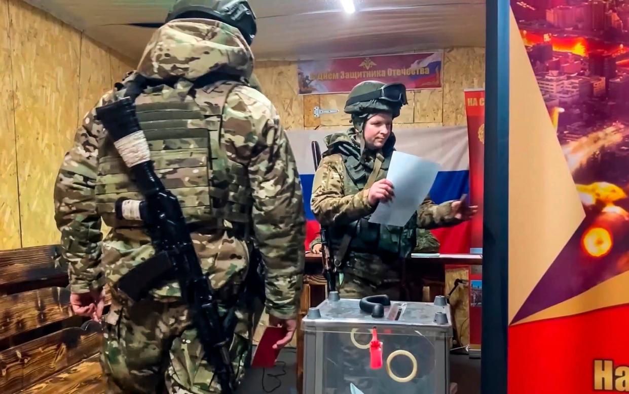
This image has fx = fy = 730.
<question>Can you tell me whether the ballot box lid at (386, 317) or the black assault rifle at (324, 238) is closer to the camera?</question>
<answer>The ballot box lid</answer>
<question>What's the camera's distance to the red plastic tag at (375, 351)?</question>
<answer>7.0 feet</answer>
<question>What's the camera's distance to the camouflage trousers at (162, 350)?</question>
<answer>7.0 feet</answer>
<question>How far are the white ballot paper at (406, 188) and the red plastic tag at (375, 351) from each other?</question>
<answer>2.5 feet</answer>
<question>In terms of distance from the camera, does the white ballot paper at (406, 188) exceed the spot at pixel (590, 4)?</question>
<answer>Yes</answer>
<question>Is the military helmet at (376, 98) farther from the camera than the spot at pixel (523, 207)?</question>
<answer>Yes</answer>
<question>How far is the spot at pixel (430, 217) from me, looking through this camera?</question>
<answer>10.0 feet</answer>
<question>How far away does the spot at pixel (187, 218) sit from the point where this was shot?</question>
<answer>6.9 feet</answer>
